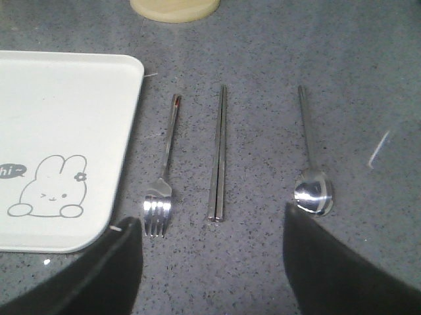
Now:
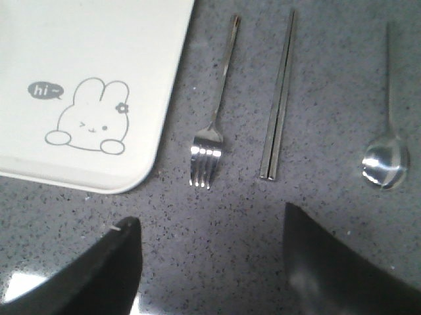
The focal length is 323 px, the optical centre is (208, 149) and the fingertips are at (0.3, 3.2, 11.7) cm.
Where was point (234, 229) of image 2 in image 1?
[190, 269]
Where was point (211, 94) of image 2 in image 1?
[160, 155]
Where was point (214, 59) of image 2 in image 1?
[161, 128]
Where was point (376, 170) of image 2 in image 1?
[308, 201]
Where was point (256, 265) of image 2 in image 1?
[214, 300]
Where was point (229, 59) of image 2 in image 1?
[174, 127]
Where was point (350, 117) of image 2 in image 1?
[279, 161]
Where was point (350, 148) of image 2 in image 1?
[283, 185]
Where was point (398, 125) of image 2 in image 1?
[320, 162]
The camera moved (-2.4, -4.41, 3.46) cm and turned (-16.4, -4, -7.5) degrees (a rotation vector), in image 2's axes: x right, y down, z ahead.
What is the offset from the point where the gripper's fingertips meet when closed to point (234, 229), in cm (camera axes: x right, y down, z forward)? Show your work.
Same point in image 1: (190, 269)
Lens distortion: small
With the camera's turn undone = (190, 269) rotated by (16.4, 4, 7.5) degrees = (204, 170)
Parallax in y = 170 - 229 = -59 px
Pixels from centre = 170 - 149 = 21 px
Depth = (focal length * move down - pixels from centre * move ahead) / parallax = (323 * (-4.41) - 21 * 3.46) / (-59) = (-1424.43 - 72.66) / (-59) = -1497.09 / (-59) = 25.4 cm
Right of the camera = (x - centre x) * depth / focal length = (234 - 208) * 25.4 / 323 = 2.0 cm
Down from the camera = (y - centre y) * depth / focal length = (229 - 149) * 25.4 / 323 = 6.3 cm
From the fingertips = (right, down, depth) - fingertips = (2.0, 6.3, 25.4) - (0.3, 3.2, 11.7) = (1.7, 3.1, 13.7) cm
Is that point where the fingertips would close? no
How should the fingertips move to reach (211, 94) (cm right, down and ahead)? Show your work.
Same point in image 1: (160, 155)
Lens distortion: small
With the camera's turn undone = (160, 155) rotated by (16.4, 4, 7.5) degrees = (187, 56)
Parallax in y = 56 - 94 = -38 px
Pixels from centre = 56 - 149 = -93 px
Depth = (focal length * move down - pixels from centre * move ahead) / parallax = (323 * (-4.41) - (-93) * 3.46) / (-38) = (-1424.43 - (-321.78)) / (-38) = -1102.65 / (-38) = 29.0 cm
Right of the camera = (x - centre x) * depth / focal length = (211 - 208) * 29.0 / 323 = 0.3 cm
Down from the camera = (y - centre y) * depth / focal length = (94 - 149) * 29.0 / 323 = -4.9 cm
From the fingertips = (right, down, depth) - fingertips = (0.3, -4.9, 29.0) - (0.3, 3.2, 11.7) = (0.0, -8.1, 17.3) cm
Is that point where the fingertips would close? no
